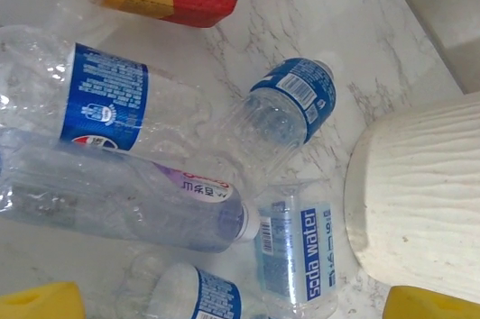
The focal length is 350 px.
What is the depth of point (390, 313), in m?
0.09
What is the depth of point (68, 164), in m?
0.20
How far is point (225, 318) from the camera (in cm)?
24.1
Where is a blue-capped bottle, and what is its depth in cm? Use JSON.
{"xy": [247, 144], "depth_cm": 30.9}
